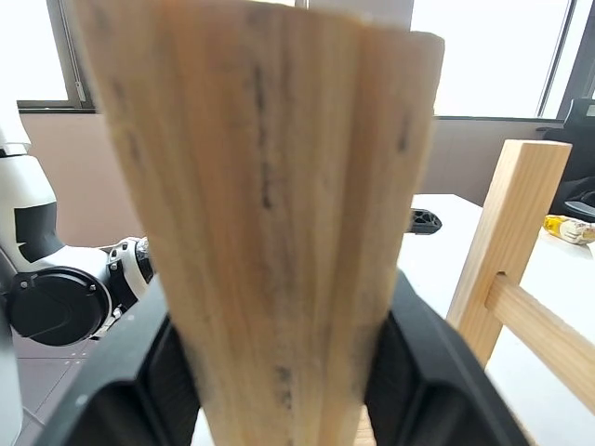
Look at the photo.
The camera depth at pixel (x=36, y=244) is 22.9 centimetres.
The real-world distance between pixel (x=283, y=426) and pixel (x=270, y=401) is approximately 1.1 centimetres.
From the viewpoint of this photo, pixel (x=283, y=426) is 7.6 centimetres away.
From pixel (x=46, y=255) to pixel (x=371, y=324) it is 27.6 centimetres.
The distance separating pixel (x=585, y=328) and pixel (x=36, y=244) is roughly 60.3 centimetres.
